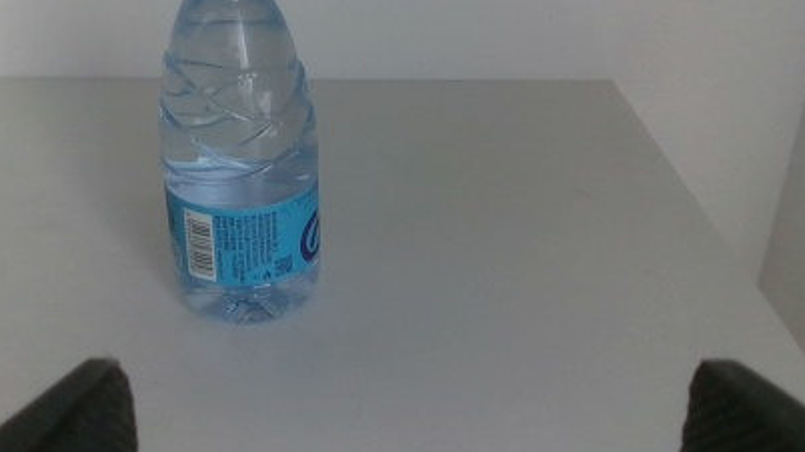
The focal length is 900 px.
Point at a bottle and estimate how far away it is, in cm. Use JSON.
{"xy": [239, 127], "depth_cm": 35.5}
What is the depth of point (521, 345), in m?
0.407
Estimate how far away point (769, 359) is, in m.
0.404
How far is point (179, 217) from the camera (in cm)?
37.4
